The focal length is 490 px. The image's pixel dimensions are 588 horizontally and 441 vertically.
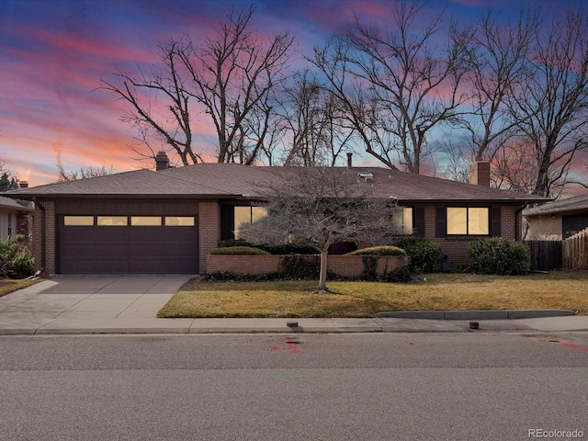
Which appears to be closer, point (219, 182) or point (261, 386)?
point (261, 386)

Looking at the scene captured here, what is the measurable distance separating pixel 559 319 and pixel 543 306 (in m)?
1.00

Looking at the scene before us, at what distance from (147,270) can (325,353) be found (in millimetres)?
12342

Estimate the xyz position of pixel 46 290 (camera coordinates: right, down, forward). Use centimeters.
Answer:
(-753, 214, 1495)

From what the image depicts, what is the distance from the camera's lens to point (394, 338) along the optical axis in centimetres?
948

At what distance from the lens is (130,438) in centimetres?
458

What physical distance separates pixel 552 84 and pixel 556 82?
0.81 ft

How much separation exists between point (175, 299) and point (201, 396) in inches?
295

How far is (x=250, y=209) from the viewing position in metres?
20.3

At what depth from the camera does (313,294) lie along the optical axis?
13.9 m

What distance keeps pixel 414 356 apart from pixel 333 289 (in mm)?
6927

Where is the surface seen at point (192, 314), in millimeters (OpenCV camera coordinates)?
(-2325, 2156, 11250)

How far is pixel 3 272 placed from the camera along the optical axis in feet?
56.4

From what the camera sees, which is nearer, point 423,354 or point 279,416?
point 279,416

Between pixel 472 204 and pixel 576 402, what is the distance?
16.2 metres

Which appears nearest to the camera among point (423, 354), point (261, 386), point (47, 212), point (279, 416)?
point (279, 416)

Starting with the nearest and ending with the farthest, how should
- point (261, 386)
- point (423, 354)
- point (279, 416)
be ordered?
point (279, 416), point (261, 386), point (423, 354)

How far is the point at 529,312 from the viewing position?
38.4ft

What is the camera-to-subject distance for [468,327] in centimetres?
1055

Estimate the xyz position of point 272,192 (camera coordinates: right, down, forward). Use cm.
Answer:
(-74, -96, 1680)

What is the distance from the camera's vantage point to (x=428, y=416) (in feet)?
17.0

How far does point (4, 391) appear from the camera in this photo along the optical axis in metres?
5.96

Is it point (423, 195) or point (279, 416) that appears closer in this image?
point (279, 416)
